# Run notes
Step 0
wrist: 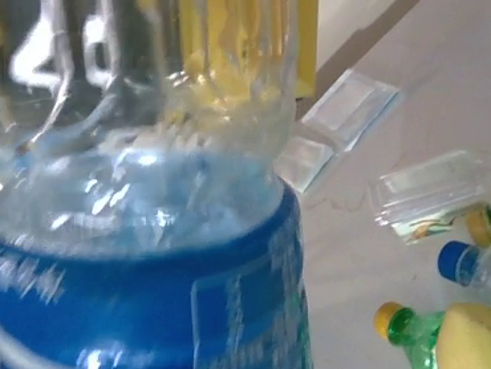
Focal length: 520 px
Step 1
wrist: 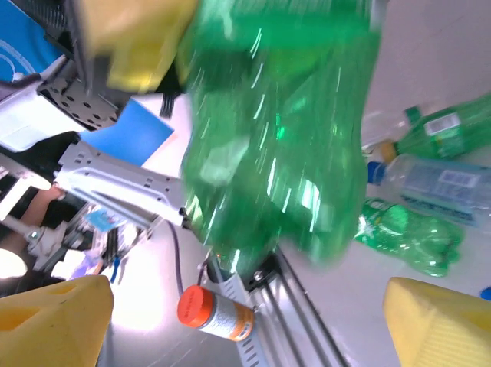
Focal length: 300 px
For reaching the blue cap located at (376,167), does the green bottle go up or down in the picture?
up
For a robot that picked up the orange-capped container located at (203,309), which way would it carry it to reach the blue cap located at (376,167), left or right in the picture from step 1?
right
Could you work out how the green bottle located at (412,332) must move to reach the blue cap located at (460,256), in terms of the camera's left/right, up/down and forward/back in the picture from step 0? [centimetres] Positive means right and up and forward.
+4.3, +5.3, +1.4
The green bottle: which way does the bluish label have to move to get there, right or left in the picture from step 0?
right
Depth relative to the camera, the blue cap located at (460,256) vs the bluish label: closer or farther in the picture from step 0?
farther
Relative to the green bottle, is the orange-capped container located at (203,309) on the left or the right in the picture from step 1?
left
